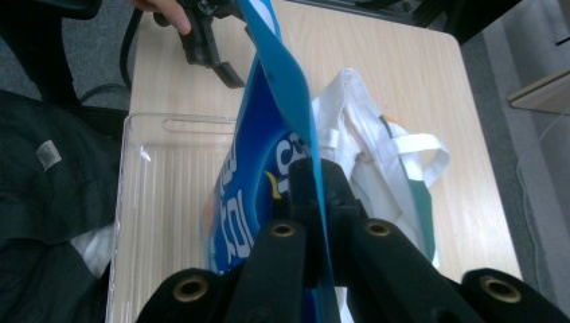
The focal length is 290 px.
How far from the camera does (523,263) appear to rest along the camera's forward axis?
46.45 inches

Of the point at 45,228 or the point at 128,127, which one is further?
the point at 45,228

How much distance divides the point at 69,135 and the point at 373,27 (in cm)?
53.5

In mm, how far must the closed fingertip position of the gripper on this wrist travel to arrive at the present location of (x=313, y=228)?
37

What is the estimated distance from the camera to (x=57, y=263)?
35.4cm

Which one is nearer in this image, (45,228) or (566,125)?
(45,228)

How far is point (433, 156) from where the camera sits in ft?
1.602

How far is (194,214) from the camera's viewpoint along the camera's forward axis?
358mm

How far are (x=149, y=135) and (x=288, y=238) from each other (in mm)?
354

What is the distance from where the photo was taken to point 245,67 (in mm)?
442

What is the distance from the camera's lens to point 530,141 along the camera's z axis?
1385mm

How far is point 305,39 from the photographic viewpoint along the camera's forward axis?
0.492 m

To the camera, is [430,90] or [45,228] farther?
[430,90]

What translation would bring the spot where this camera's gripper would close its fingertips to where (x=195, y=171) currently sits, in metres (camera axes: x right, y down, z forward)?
(-0.123, 0.007, 0.262)

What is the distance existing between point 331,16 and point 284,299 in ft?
1.812

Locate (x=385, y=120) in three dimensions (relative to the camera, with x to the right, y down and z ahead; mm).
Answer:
(134, -54, 388)

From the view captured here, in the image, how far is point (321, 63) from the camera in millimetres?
487

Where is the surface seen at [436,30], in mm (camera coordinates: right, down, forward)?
(731, -631, 1397)

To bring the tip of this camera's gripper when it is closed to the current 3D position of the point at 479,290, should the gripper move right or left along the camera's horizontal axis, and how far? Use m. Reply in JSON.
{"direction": "right", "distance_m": 0.028}

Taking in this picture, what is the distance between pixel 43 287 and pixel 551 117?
2028 mm

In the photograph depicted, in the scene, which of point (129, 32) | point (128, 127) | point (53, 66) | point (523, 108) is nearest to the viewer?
point (128, 127)

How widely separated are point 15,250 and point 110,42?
3.109 feet

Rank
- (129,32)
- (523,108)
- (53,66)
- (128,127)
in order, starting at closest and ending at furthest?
(128,127) → (129,32) → (53,66) → (523,108)

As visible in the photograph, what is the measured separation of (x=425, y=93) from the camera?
52.9cm

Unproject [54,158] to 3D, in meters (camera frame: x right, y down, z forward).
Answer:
(-0.313, -0.004, 0.394)

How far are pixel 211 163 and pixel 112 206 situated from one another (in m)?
0.164

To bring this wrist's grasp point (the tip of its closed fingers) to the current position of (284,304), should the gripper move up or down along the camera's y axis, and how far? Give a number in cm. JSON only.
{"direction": "down", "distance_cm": 1.8}
